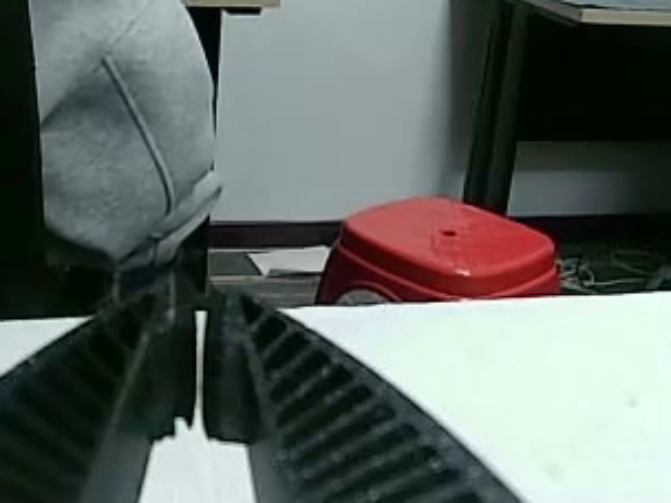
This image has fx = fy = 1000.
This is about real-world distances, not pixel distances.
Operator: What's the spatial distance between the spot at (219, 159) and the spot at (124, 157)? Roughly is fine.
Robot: 98 centimeters.
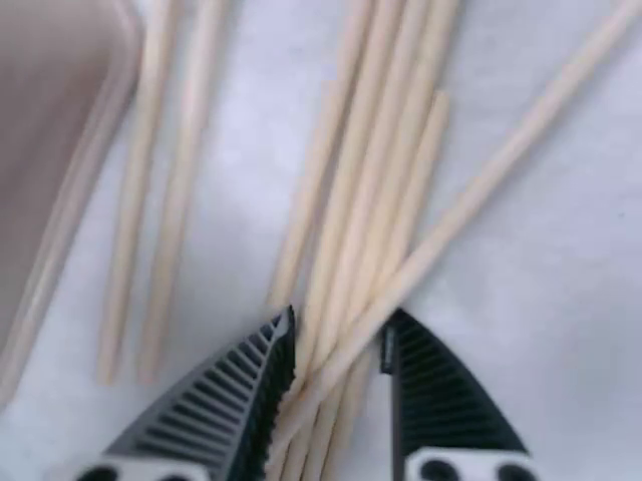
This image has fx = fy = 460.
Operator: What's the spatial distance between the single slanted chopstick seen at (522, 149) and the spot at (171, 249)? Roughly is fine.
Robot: 9 centimeters.
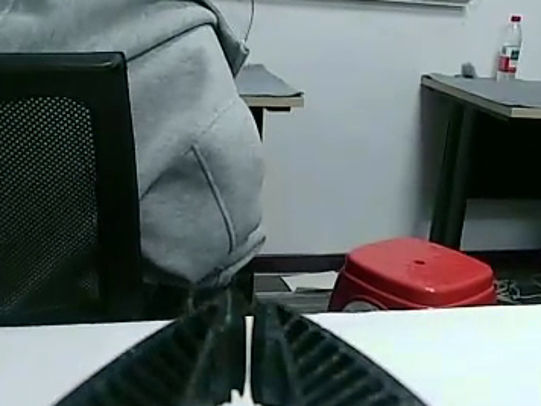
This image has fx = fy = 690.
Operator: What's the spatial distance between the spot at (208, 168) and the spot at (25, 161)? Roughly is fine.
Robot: 17 centimeters.
